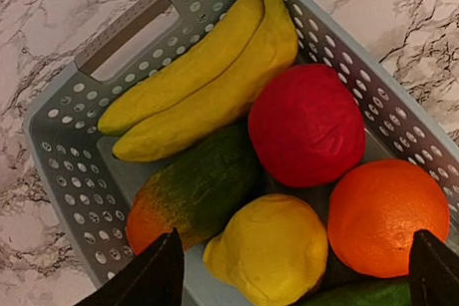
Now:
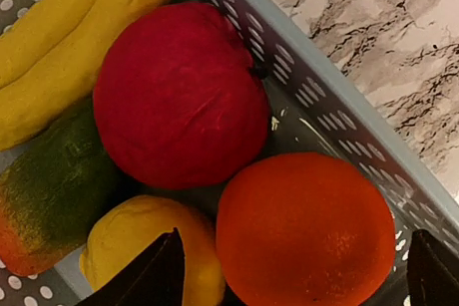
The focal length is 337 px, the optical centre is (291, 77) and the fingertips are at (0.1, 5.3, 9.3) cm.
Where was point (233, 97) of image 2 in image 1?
[352, 119]
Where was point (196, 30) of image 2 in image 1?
[328, 79]
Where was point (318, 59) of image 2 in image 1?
[406, 96]
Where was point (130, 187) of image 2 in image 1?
[257, 192]
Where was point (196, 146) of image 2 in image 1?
[327, 149]
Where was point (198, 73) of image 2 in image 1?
[332, 104]
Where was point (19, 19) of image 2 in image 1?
[167, 65]
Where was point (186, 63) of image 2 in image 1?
[324, 98]
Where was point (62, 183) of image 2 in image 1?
[215, 181]
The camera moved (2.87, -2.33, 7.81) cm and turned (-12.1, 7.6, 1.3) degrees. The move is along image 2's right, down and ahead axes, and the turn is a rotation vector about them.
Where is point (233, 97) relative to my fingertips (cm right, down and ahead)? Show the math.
Same point in image 1: (352, 119)
Lens distortion: small
Without the rotation = (352, 119) rotated by (12.1, -7.6, -1.3) degrees = (306, 46)
Disparity in x = 306 - 233 = 73 px
Pixels from centre = 306 - 291 = 15 px
Depth = (focal length * move right - pixels from centre * move ahead) / disparity = (337 * 2.87 - 15 * 7.81) / 73 = (967.19 - 117.15) / 73 = 850.04 / 73 = 11.6 cm
Right of the camera = (x - centre x) * depth / focal length = (233 - 291) * 11.6 / 337 = -2.0 cm
Down from the camera = (y - centre y) * depth / focal length = (97 - 77) * 11.6 / 337 = 0.7 cm
From the fingertips = (right, down, depth) - fingertips = (-2.0, 0.7, 11.6) - (0.1, 5.3, 9.3) = (-2.1, -4.6, 2.3) cm
Is that point where the fingertips would close? no
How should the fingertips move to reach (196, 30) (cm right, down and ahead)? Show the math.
Same point in image 1: (328, 79)
Lens distortion: small
Without the rotation = (328, 79) rotated by (12.1, -7.6, -1.3) degrees = (283, 7)
Disparity in x = 283 - 196 = 87 px
Pixels from centre = 283 - 291 = -8 px
Depth = (focal length * move right - pixels from centre * move ahead) / disparity = (337 * 2.87 - (-8) * 7.81) / 87 = (967.19 - (-62.48)) / 87 = 1029.67 / 87 = 11.8 cm
Right of the camera ≈ -3.5 cm
Down from the camera ≈ -1.7 cm
From the fingertips = (right, down, depth) - fingertips = (-3.5, -1.7, 11.8) - (0.1, 5.3, 9.3) = (-3.6, -7.0, 2.5) cm
Is that point where the fingertips would close? no
